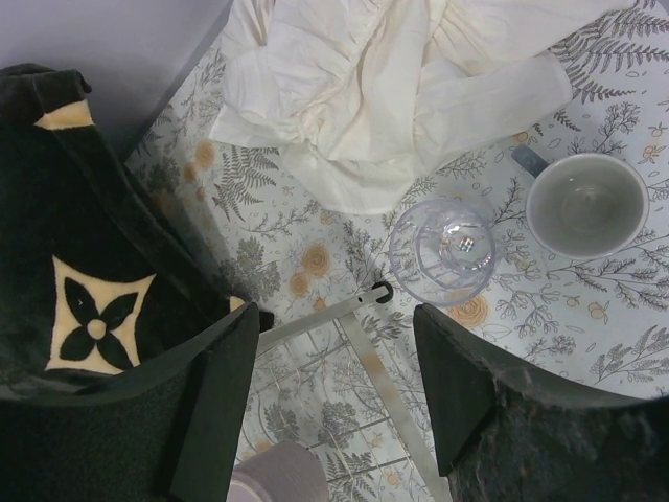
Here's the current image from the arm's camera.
<question>The cloth near x=370, y=93 is where the mug near x=586, y=206 has to end up. Which way does it move, left or right? Format: JSON</question>
<answer>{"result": "left"}</answer>
<question>Would the gripper's fingertips be short of the mug near x=586, y=206 after a 10 inches push forward? Format: JSON</question>
<answer>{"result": false}</answer>
<question>Would a 20 inches advance of the gripper push its fingertips past the spot where they're even with the cloth near x=370, y=93? Format: JSON</question>
<answer>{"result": true}</answer>
<question>With respect to the mug near x=586, y=206, does the cloth near x=370, y=93 appear down or up in the frame? Format: JSON</question>
<answer>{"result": "up"}</answer>
